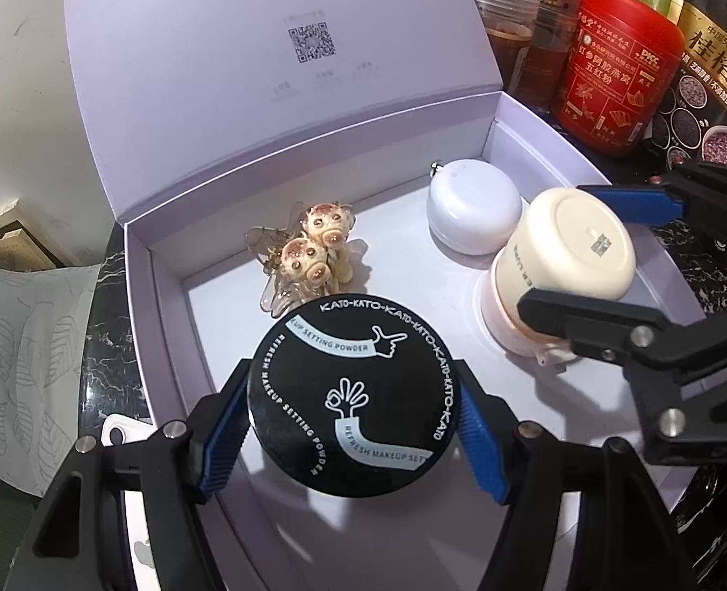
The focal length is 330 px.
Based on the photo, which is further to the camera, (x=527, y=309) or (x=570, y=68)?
(x=570, y=68)

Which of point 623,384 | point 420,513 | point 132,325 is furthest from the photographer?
point 623,384

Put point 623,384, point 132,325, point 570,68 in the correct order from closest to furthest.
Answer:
point 132,325, point 623,384, point 570,68

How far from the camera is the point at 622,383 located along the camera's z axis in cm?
13.9

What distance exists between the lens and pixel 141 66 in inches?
3.64

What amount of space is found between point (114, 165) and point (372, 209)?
13.9cm

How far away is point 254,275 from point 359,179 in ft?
0.25

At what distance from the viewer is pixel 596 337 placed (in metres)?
0.08

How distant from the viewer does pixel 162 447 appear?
6.4cm

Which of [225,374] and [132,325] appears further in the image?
[225,374]

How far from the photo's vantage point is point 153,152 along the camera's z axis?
11.0 cm

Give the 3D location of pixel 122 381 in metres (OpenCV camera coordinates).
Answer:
(-0.132, 0.050, 0.142)

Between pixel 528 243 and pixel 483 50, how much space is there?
132 mm

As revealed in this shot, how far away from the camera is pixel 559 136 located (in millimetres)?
143

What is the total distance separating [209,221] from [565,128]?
0.984 feet

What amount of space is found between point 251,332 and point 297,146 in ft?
0.30

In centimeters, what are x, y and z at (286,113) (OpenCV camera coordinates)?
(-3.3, -7.9, 12.5)

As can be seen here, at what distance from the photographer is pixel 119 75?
8.9cm

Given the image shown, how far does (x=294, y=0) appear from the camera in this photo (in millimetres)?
104

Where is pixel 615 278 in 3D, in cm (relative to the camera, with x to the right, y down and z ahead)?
(9.1, -0.4, 9.3)

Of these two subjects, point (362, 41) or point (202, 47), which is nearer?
point (202, 47)

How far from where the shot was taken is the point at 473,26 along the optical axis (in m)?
0.14

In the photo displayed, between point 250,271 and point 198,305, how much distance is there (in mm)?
34
